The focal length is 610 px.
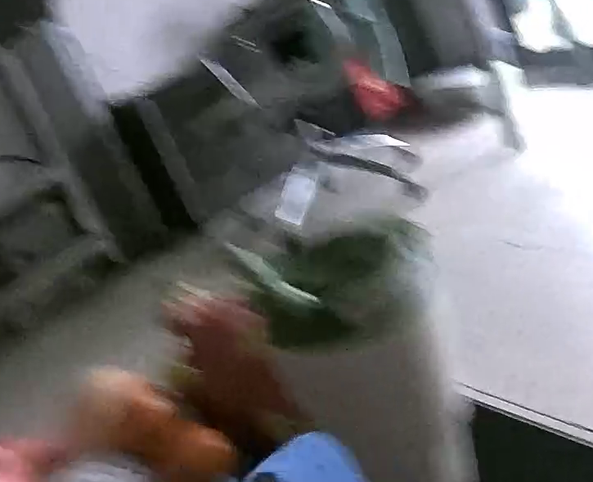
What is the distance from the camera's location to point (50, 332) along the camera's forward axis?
6.461 ft

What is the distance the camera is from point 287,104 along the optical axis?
1.742m

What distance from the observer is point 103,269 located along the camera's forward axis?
2261 millimetres

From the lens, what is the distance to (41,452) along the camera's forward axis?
33.7 cm

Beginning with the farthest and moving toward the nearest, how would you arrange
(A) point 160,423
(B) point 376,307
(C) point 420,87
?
(C) point 420,87 > (A) point 160,423 > (B) point 376,307

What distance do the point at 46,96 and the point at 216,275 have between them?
92.3 cm

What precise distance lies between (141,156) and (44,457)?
194.0 centimetres

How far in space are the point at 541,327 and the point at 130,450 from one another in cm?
89.2

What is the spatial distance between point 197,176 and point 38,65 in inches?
28.10

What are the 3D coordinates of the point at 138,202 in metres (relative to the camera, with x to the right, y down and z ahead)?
(-0.582, -0.152, 2.221)

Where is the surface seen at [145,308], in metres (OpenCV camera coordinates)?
(-0.461, 0.199, 1.817)

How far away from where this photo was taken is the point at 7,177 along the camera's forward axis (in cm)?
212.5

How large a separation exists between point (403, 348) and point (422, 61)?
2540 mm

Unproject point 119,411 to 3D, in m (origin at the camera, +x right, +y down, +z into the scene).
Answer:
(-0.104, 0.098, 0.336)

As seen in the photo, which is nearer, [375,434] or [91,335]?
[375,434]

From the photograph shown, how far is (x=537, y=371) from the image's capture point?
94.3cm

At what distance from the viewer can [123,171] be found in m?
2.187

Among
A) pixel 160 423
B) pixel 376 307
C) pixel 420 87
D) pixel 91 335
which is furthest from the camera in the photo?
pixel 420 87

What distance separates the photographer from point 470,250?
137.3cm

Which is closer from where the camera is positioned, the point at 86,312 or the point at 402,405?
the point at 402,405

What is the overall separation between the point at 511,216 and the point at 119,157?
55.23 inches

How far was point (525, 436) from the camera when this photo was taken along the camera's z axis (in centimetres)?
32.1

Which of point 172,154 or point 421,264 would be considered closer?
point 421,264
